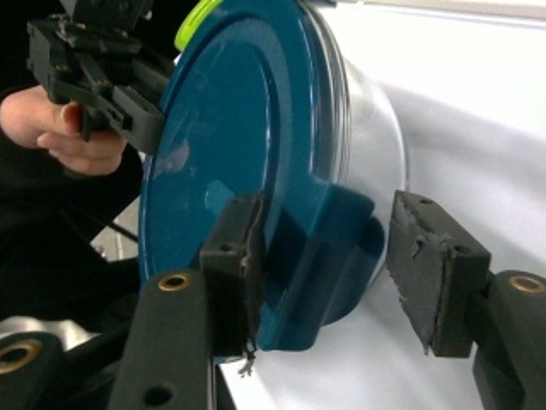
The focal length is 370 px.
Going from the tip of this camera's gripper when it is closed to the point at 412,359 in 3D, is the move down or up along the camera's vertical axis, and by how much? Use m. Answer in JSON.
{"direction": "down", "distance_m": 0.055}

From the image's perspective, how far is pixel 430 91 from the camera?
0.21 m

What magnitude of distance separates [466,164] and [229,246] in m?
0.15

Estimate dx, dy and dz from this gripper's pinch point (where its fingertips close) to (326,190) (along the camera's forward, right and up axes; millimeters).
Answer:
(-27, -2, 10)

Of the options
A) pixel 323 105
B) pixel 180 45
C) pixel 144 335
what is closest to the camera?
pixel 144 335

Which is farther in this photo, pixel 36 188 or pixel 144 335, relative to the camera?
pixel 36 188

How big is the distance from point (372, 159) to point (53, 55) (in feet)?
0.63

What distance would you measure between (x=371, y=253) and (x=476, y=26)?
0.19 metres

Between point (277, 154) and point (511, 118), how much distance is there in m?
0.14

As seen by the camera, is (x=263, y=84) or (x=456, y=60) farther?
(x=456, y=60)

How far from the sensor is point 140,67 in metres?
0.25

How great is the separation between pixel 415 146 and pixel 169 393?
0.612 feet

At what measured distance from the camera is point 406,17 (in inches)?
10.42

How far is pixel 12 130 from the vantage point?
0.30 metres

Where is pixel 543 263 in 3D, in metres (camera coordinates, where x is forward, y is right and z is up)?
(0.133, 0.101, -0.022)

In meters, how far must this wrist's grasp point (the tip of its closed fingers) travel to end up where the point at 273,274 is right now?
0.03

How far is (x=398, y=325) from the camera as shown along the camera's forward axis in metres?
0.15

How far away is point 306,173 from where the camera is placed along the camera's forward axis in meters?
0.09

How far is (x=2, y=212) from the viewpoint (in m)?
0.38

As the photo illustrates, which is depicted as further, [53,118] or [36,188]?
[36,188]

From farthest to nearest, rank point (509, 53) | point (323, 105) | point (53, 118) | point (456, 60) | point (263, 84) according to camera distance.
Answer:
point (53, 118), point (456, 60), point (509, 53), point (263, 84), point (323, 105)

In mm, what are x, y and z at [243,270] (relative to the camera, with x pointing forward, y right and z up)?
(71, -6, -12)

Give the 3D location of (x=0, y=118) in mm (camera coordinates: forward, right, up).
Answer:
(308, -219, 69)

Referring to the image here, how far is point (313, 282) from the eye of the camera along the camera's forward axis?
0.298 feet

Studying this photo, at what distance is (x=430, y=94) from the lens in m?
0.21

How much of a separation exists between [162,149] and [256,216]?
152 millimetres

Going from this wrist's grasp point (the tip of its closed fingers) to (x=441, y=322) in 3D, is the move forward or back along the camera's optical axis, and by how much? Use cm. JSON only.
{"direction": "back", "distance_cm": 4.0}
